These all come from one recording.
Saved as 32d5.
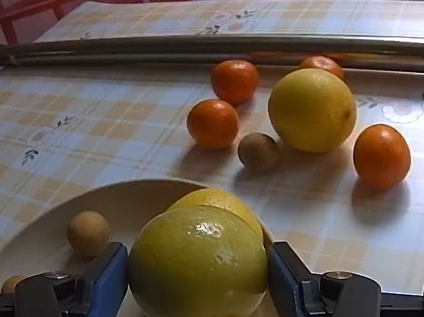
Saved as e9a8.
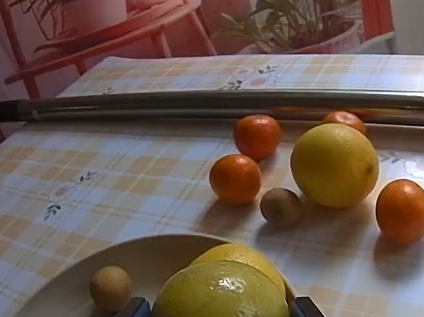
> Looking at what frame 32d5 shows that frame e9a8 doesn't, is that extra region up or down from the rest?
down
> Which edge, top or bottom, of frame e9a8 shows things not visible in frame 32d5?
top
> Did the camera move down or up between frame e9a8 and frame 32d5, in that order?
down
